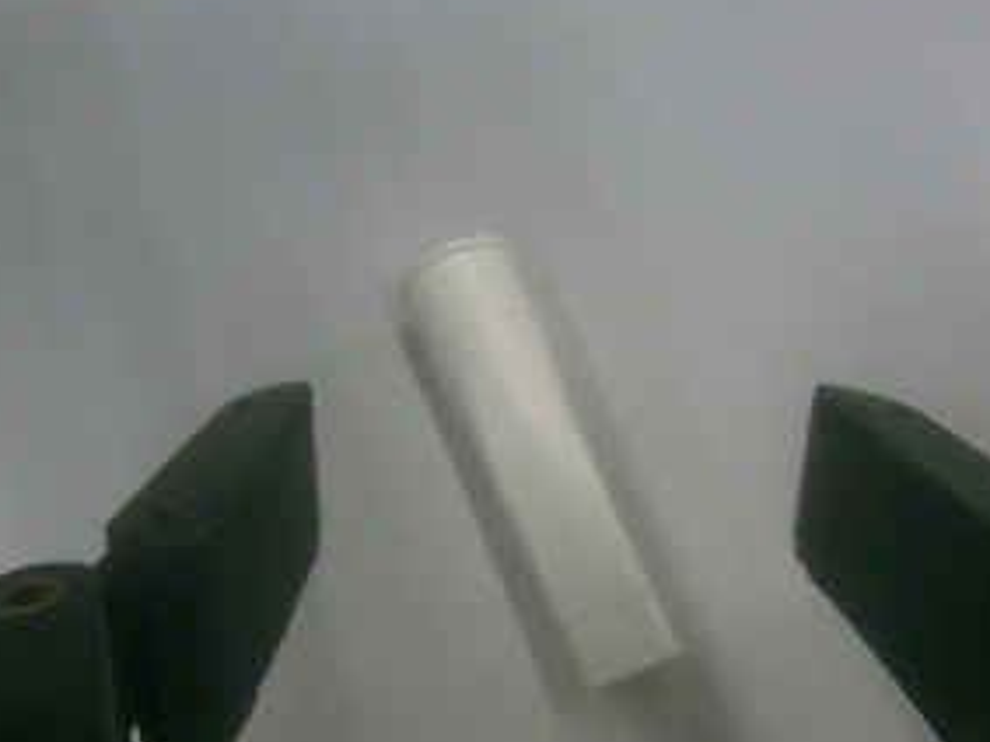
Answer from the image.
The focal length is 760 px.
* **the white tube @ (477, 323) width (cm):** 1.9
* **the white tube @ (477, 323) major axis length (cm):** 8.8
